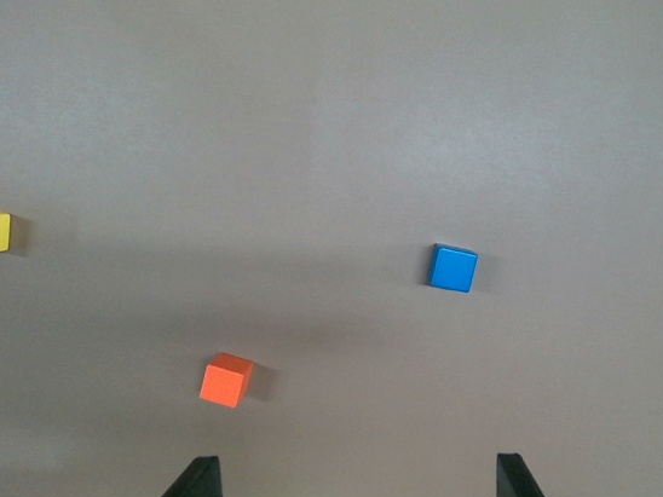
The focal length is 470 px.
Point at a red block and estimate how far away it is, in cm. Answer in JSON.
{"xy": [226, 375], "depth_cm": 60.7}
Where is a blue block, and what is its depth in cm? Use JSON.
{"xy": [453, 269], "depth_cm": 58.3}
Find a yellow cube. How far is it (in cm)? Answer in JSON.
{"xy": [4, 217], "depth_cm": 60.1}
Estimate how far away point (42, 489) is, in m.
0.70
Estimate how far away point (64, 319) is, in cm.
64.2
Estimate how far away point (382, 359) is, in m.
0.66
